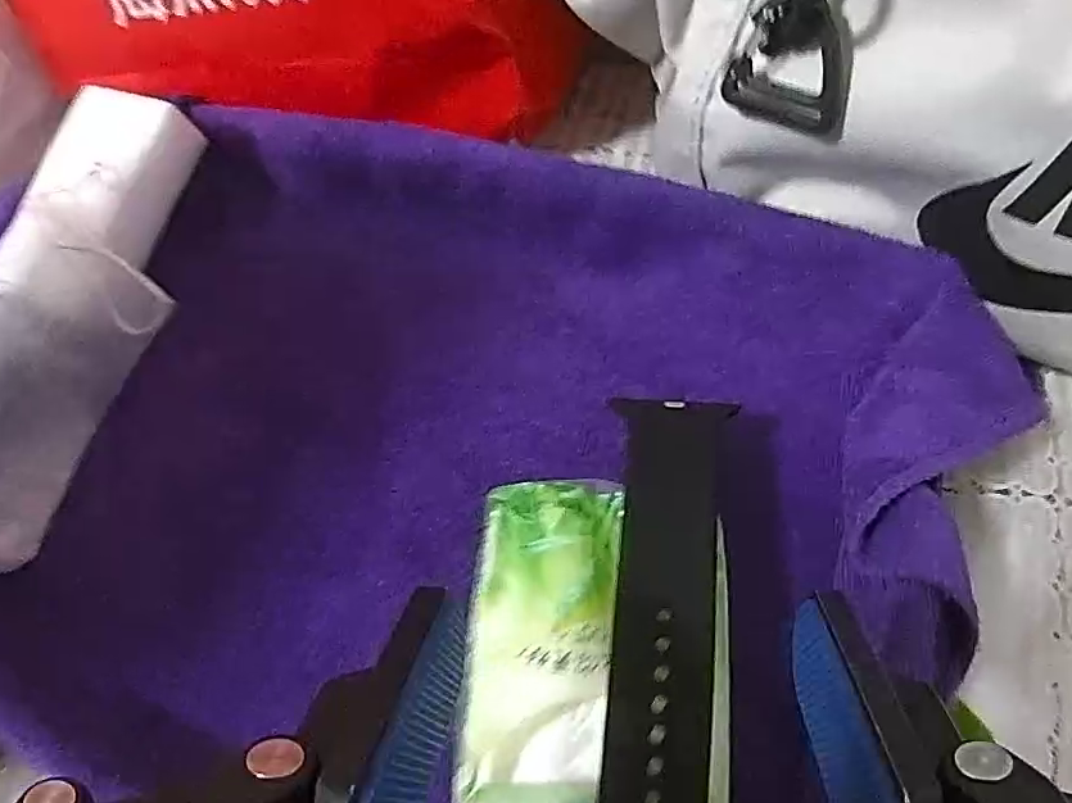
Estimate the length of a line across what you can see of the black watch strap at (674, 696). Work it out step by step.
True size ≈ 2.4 cm
Edges: (608, 693), (728, 699)
Apparent size = √((728 - 608)² + (699 - 693)²) = 120 px
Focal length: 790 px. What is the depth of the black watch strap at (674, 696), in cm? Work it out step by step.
Distance = focal length · true size / apparent size = 790 · 2.4 / 120 = 15.8 cm
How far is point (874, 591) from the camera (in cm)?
16.2
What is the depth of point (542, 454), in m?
0.209
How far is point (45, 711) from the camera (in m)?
0.157
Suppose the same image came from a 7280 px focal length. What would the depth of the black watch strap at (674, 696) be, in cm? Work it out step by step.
Distance = focal length · true size / apparent size = 7280 · 2.4 / 120 = 145.6 cm
